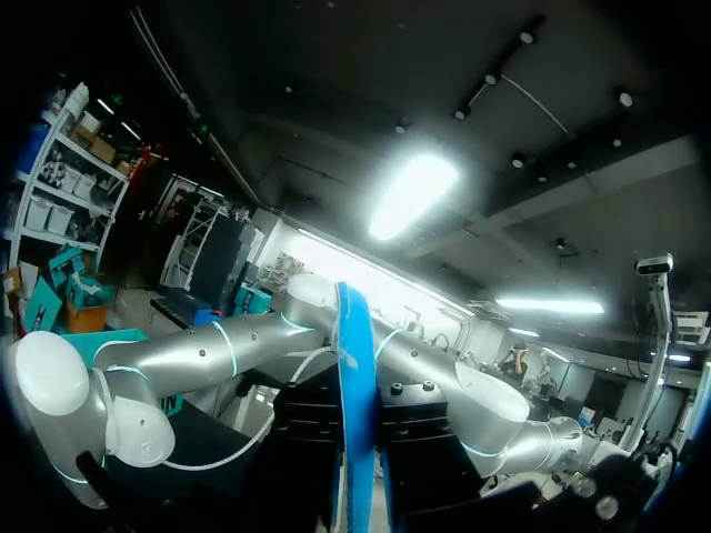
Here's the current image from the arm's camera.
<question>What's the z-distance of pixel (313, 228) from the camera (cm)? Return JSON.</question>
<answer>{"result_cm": 419.3}</answer>
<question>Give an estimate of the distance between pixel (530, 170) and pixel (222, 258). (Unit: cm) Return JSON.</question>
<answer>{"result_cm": 248.3}</answer>
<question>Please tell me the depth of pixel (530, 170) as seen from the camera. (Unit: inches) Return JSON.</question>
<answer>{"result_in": 53.2}</answer>
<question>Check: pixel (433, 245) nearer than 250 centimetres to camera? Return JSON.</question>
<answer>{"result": false}</answer>
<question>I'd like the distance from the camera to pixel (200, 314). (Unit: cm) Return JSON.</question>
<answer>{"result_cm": 122.6}</answer>
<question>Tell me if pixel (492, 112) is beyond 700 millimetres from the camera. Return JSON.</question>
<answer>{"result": true}</answer>
